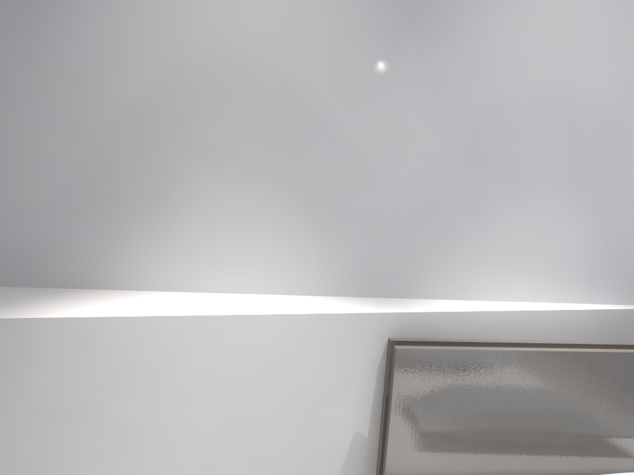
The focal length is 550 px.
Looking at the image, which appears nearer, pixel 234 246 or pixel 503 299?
pixel 234 246

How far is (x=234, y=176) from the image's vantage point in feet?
5.24

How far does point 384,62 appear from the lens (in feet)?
5.21

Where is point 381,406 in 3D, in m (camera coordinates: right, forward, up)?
(0.20, 1.66, -0.51)

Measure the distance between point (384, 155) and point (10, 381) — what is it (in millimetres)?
1177

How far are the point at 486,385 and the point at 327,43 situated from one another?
108cm

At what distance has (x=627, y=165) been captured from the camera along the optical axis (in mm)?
1756

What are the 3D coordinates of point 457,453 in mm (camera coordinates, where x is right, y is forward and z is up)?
(412, 1615, -636)

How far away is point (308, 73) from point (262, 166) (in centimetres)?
29

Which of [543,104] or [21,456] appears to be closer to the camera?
[21,456]

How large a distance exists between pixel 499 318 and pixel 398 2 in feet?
3.24

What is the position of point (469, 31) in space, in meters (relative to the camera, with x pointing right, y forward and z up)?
(0.45, 1.60, 0.60)

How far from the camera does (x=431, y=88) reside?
1622 mm

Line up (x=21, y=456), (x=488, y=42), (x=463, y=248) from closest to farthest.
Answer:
(x=21, y=456)
(x=488, y=42)
(x=463, y=248)

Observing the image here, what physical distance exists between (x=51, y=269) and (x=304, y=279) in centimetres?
74

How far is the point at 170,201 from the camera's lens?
1587mm

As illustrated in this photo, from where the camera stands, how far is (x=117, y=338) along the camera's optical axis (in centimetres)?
142

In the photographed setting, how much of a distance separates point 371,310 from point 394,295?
0.16 m

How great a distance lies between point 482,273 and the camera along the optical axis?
1.77 metres

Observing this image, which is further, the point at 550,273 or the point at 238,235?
the point at 550,273

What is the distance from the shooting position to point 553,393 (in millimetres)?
1629

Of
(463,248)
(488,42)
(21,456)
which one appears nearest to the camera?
(21,456)

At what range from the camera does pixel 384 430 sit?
1.64 meters
